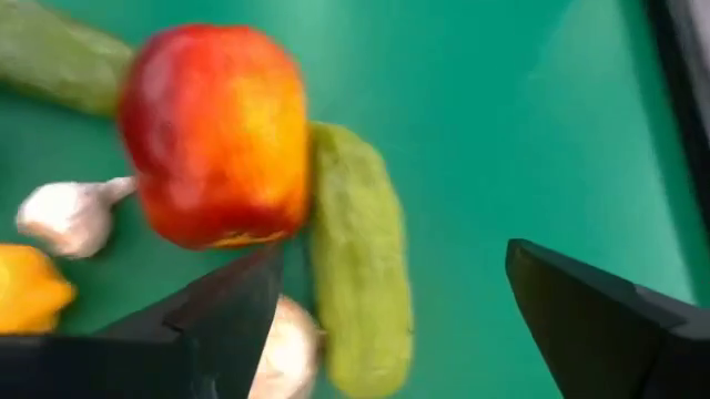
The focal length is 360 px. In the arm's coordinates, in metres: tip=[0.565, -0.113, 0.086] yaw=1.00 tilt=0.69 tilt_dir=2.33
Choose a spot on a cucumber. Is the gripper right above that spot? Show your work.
Cucumber: at (363, 295)
Going straight down, the gripper lands at: (355, 277)
Error right in the image ≈ 0.004 m
Error up in the image ≈ -0.008 m
Image right, in the arm's axes = (cos(yaw), sin(yaw)) = (cos(1.00), sin(1.00)) = (0.540, 0.841)
Image up, in the arm's axes = (-sin(yaw), cos(yaw)) = (-0.841, 0.540)
Move = error right × image right + error up × image up = 0.004 × (0.540, 0.841) + (-0.008) × (-0.841, 0.540) = (0.009, -0.001) m
New position = tip + move = (0.565, -0.113) + (0.009, -0.001) = (0.574, -0.114) m
Distance to move = √(0.009² + (-0.001)²) = 0.009 m
Lined up (within 0.02 m)? 0.009 < 0.02, so yes
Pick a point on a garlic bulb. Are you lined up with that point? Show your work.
Garlic bulb: at (64, 210)
Going straight down, the gripper lands at: (355, 277)
Error right in the image ≈ -0.117 m
Error up in the image ≈ 0.023 m
Image right, in the arm's axes = (cos(yaw), sin(yaw)) = (cos(1.00), sin(1.00)) = (0.540, 0.841)
Image up, in the arm's axes = (-sin(yaw), cos(yaw)) = (-0.841, 0.540)
Move = error right × image right + error up × image up = -0.117 × (0.540, 0.841) + 0.023 × (-0.841, 0.540) = (-0.083, -0.086) m
New position = tip + move = (0.565, -0.113) + (-0.083, -0.086) = (0.482, -0.199) m
Distance to move = √((-0.083)² + (-0.086)²) = 0.120 m
Lined up (within 0.02 m)? 0.120 ≥ 0.02, so no
